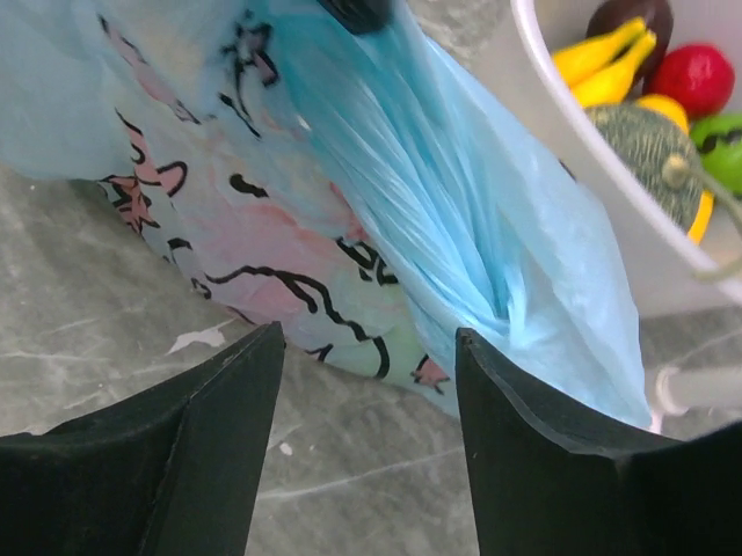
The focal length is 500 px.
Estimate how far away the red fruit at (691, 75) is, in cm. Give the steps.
True size ≈ 6.7 cm
Edge pixels: (663, 58), (729, 98)
Size in pixels = √((729 - 663)² + (98 - 58)²) = 77 px
Distance = focal length · true size / size in pixels = 500 · 6.7 / 77 = 43.5 cm
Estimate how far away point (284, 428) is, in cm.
30.2
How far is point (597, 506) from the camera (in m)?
0.05
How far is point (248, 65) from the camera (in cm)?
15.0
